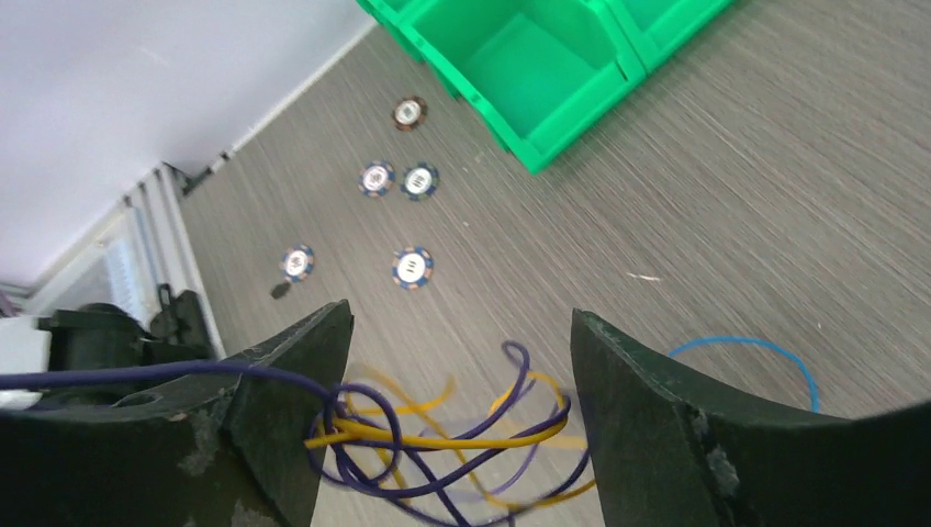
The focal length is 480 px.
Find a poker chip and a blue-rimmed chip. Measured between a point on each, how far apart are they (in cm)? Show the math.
Poker chip: at (412, 269), depth ≈ 43.7 cm
Blue-rimmed chip: at (377, 178), depth ≈ 48.6 cm
Difference across the image ≈ 10.2 cm
Depth difference = 48.6 − 43.7 = 4.9 cm
Distance = √(difference across the image² + depth difference²) = √(10.2² + 4.9²) = 11.3 cm
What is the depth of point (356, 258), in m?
0.47
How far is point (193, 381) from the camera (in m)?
0.09
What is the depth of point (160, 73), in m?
0.55
